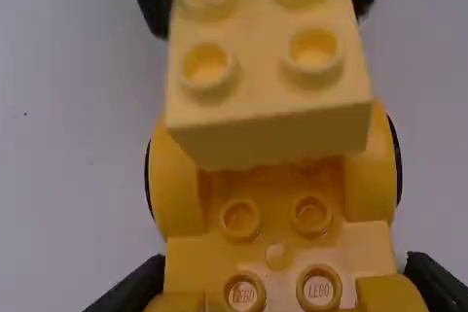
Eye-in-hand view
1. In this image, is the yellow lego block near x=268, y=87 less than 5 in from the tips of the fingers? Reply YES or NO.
YES.
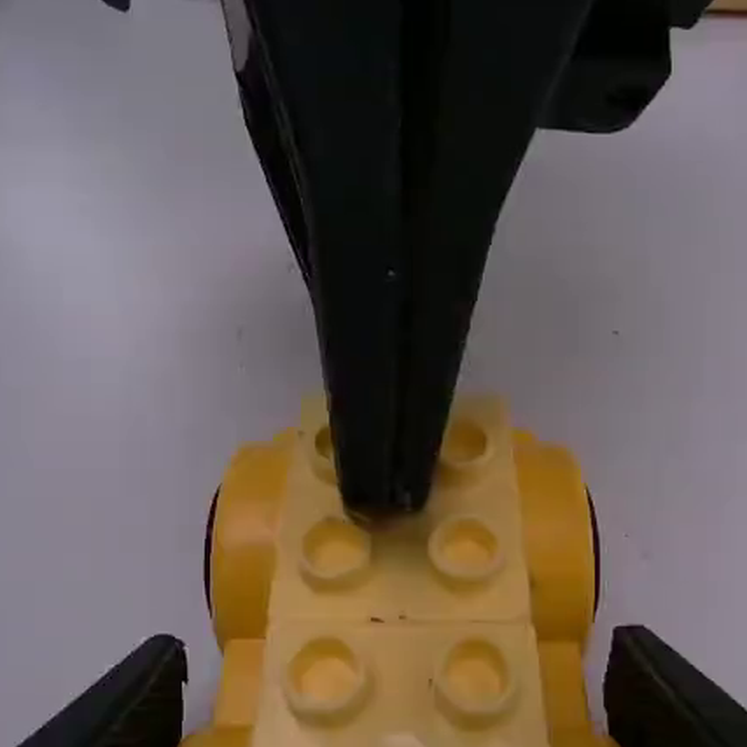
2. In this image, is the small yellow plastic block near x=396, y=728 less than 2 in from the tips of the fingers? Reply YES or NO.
YES.
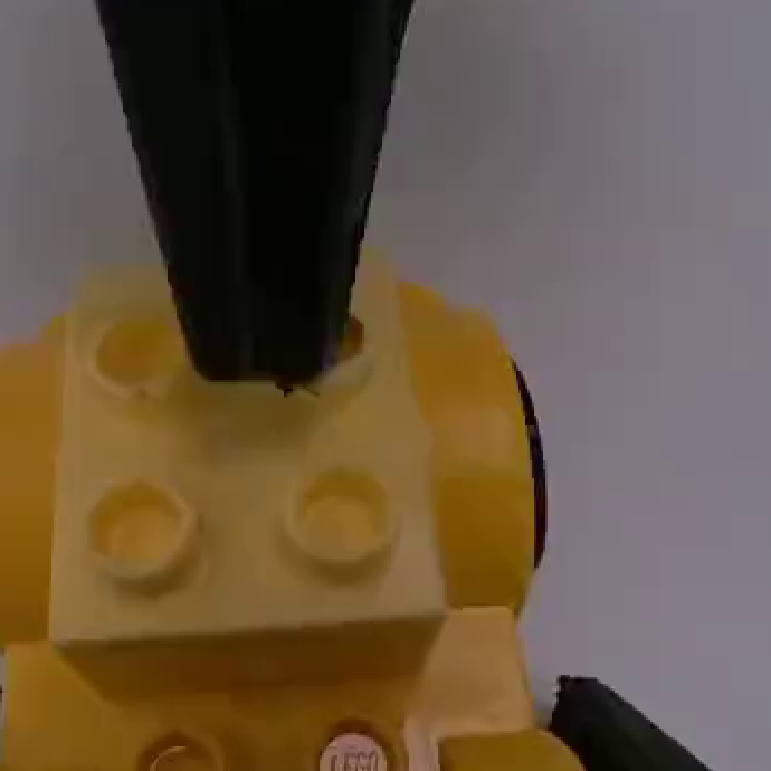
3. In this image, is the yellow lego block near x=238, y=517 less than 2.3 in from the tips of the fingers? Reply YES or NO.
YES.
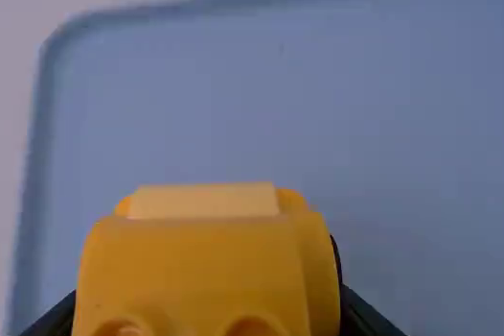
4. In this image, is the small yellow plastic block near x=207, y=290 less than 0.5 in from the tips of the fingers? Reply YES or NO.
NO.
